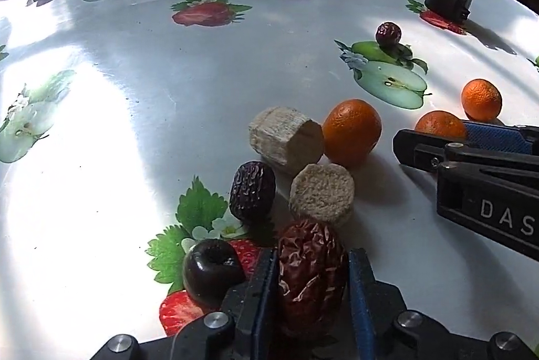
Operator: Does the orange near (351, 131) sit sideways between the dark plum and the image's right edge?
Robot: Yes
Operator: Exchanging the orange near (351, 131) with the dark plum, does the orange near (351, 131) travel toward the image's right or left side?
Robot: Left
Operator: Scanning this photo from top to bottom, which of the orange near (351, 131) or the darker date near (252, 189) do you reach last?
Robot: The darker date
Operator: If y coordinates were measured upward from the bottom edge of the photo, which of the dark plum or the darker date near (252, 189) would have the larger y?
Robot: The darker date
